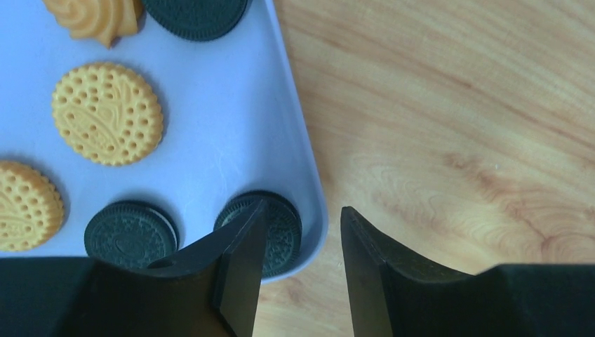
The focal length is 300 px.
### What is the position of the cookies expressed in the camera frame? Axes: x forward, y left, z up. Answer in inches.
[5.4, 3.5, 1.1]

